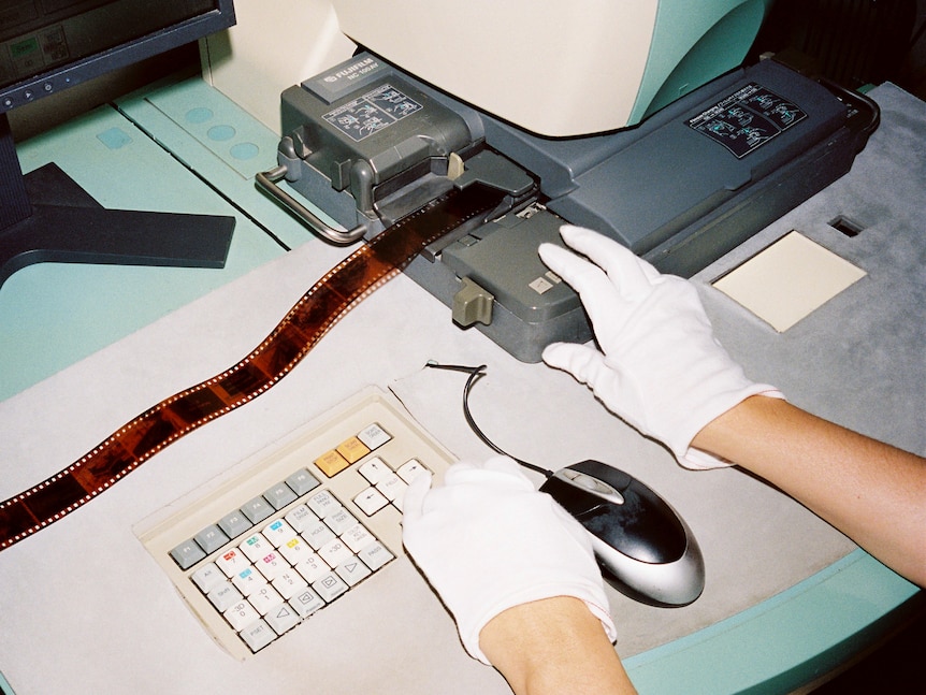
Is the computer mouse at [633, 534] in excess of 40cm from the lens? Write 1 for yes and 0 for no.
1
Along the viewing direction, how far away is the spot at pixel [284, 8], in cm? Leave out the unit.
107.3
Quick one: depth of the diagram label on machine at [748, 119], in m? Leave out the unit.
1.072
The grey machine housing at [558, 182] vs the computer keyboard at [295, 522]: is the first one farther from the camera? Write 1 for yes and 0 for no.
1
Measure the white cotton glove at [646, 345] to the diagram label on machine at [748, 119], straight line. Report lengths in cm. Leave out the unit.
23.6
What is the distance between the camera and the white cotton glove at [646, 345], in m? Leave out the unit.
0.955
